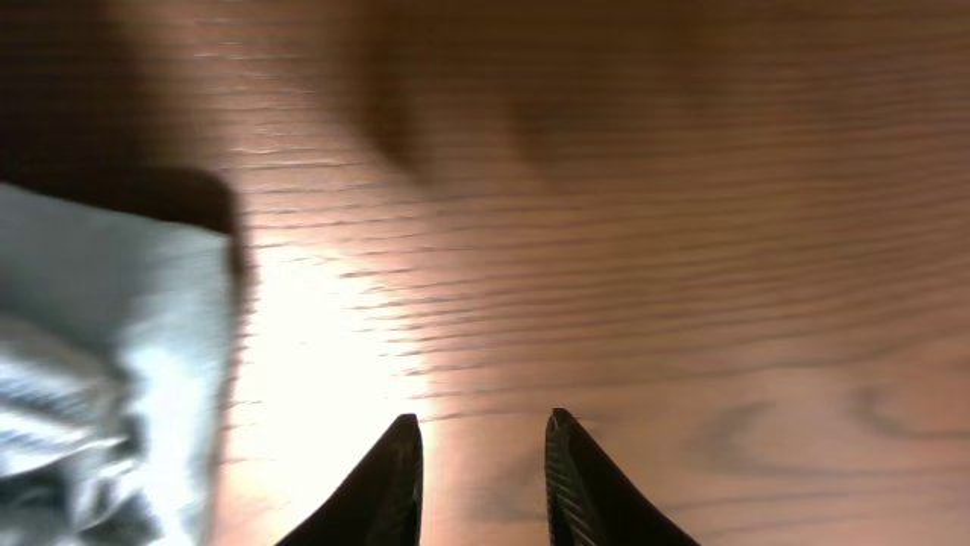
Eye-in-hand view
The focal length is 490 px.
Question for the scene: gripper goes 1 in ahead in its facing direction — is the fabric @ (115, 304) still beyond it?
yes
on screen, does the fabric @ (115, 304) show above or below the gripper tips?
above
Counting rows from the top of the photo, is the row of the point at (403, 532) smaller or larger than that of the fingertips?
larger
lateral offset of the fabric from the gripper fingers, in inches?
left: 4.0 in
